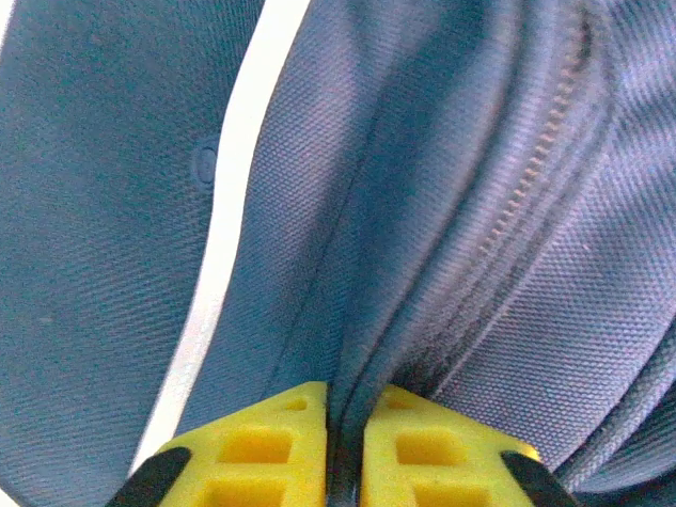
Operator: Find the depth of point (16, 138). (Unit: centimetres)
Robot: approximately 12.4 cm
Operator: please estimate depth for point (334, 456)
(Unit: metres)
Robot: approximately 0.080 m
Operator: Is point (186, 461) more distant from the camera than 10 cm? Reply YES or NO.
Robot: NO
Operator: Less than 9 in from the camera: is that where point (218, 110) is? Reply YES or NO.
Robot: YES
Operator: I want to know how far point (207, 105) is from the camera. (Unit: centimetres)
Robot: approximately 11.1 cm
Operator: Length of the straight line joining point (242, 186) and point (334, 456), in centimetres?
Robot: approximately 6.4 cm
